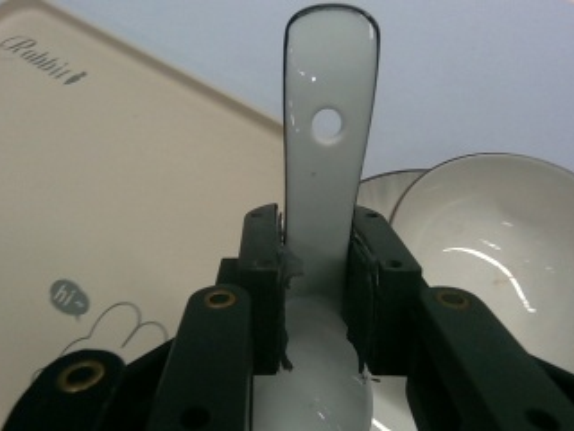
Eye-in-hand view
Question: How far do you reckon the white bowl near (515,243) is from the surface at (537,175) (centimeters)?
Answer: 3.7 cm

